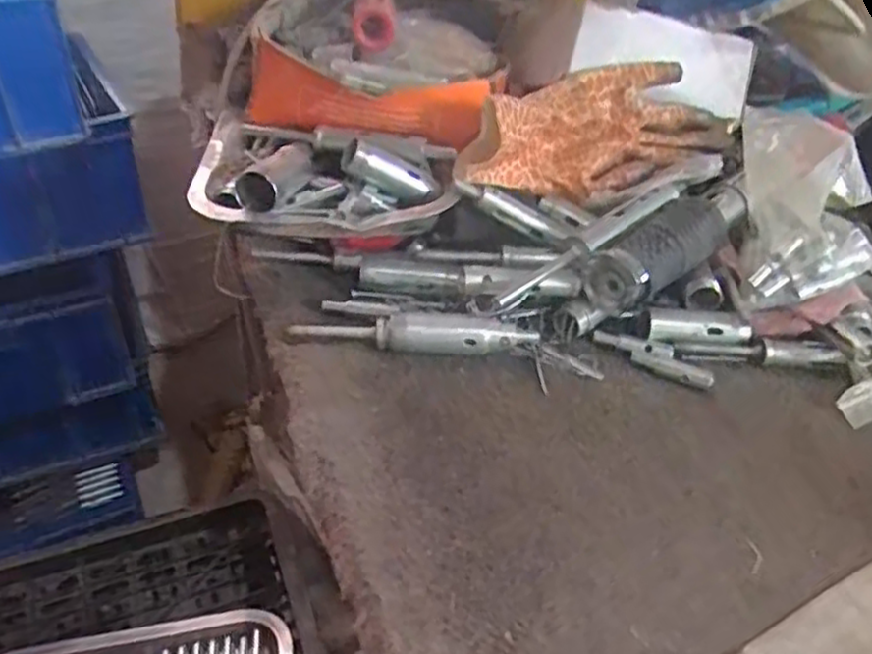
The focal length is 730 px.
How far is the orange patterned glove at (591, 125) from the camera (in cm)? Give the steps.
Endpoints: (454, 177), (703, 109)
Real size ≈ 18.9 cm
Apparent size = √((703 − 454)² + (177 − 109)²) = 258 px
Depth = focal length × real size ÷ apparent size = 730 × 18.9 ÷ 258 = 53.5 cm
